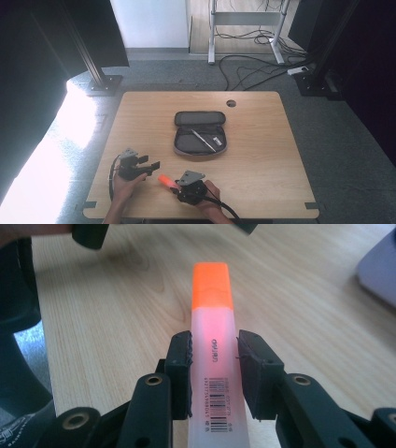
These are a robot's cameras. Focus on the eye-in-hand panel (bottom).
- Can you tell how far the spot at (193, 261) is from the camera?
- Approximately 202 mm
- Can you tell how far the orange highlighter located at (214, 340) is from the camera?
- Approximately 92 mm
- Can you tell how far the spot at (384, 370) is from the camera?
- Approximately 127 mm
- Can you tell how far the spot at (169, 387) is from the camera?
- Approximately 66 mm
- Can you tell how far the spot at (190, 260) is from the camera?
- Approximately 203 mm
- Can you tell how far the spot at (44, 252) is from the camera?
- Approximately 226 mm
